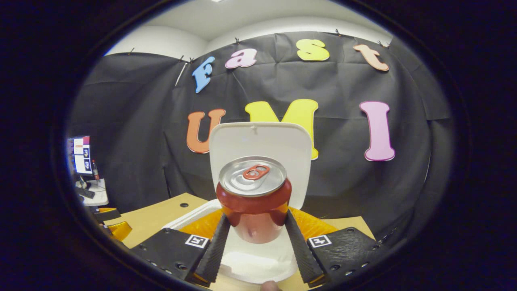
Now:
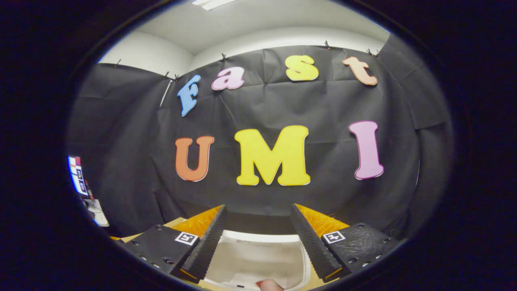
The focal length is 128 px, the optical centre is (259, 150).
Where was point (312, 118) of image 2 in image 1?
[322, 94]
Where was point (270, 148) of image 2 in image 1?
[279, 120]
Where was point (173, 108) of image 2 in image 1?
[188, 86]
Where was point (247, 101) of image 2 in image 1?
[259, 77]
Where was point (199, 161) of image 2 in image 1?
[210, 132]
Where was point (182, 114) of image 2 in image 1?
[196, 91]
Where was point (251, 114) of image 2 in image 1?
[262, 88]
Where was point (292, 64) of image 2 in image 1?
[303, 46]
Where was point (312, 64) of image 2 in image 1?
[323, 47]
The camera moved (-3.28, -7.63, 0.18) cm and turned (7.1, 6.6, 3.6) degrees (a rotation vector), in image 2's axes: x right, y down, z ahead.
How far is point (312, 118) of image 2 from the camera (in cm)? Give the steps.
Same point in image 1: (322, 94)
Lens distortion: too large to triangulate
Depth by eye ≈ 55.0 cm
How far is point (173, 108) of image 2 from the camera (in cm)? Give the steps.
Same point in image 1: (188, 86)
Lens distortion: too large to triangulate
Depth by eye ≈ 80.0 cm
